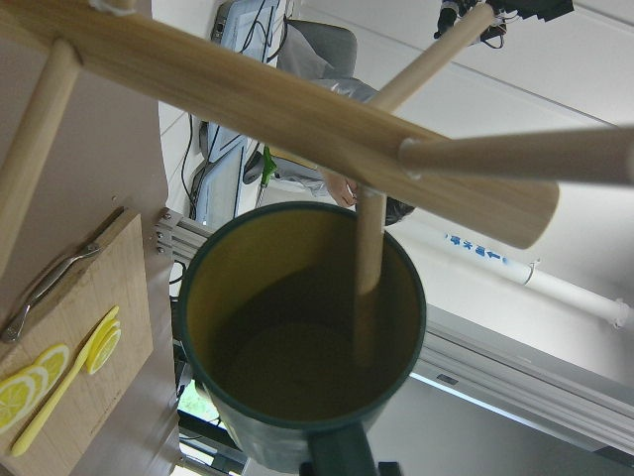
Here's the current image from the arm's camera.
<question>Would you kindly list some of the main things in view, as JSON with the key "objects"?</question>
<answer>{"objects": ["mug", "wooden rack with pegs", "wooden board", "lemon slices", "yellow knife", "chair", "white pipe", "person"]}</answer>
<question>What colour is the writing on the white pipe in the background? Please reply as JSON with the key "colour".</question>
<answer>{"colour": "blue"}</answer>
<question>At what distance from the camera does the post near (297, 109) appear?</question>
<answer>around 15.4 centimeters</answer>
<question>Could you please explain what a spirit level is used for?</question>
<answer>A spirit level is used to check whether a surface is perfectly horizontal or vertical.</answer>
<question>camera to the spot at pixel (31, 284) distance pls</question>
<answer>around 39.7 centimeters</answer>
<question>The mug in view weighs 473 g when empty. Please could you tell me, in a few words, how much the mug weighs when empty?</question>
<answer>473 g</answer>
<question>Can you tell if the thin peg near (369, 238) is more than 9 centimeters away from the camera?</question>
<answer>yes</answer>
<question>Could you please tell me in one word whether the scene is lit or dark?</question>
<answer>Lit</answer>
